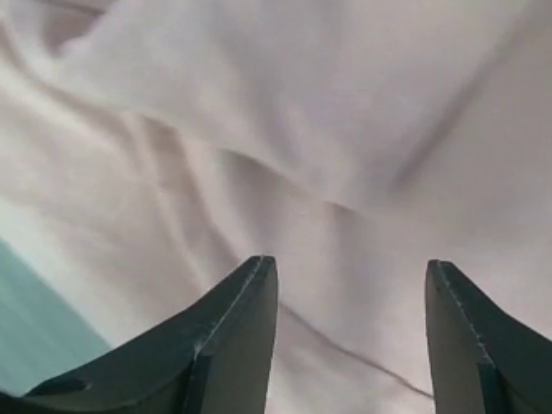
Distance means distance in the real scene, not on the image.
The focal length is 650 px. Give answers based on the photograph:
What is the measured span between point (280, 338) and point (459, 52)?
115 millimetres

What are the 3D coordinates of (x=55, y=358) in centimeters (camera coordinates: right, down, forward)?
(-8.4, 5.8, 26.3)

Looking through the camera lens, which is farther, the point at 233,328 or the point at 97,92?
the point at 97,92

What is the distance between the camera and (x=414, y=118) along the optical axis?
20.7 centimetres

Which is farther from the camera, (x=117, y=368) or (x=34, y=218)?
(x=34, y=218)

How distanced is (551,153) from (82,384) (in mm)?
168

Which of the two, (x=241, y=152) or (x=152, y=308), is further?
(x=152, y=308)

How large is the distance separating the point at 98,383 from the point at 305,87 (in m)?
0.15

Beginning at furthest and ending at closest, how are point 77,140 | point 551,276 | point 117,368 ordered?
point 77,140 > point 551,276 > point 117,368

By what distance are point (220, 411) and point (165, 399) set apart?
23mm

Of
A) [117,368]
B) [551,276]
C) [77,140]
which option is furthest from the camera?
[77,140]

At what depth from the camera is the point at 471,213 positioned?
8.28 inches

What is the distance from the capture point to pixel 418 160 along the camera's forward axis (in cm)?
21.0

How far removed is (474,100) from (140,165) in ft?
0.37

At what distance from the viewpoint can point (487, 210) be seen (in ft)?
0.69

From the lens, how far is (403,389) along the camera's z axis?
0.23 metres

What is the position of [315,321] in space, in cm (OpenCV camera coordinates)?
(1.4, 4.1, 23.2)

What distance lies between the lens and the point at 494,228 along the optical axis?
0.21 metres

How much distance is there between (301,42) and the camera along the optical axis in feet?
0.68

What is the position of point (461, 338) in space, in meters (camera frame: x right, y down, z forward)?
(0.028, 0.020, 0.096)

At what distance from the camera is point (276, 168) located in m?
0.21

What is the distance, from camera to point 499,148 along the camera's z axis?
0.20 meters

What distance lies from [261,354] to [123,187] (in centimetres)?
12.2
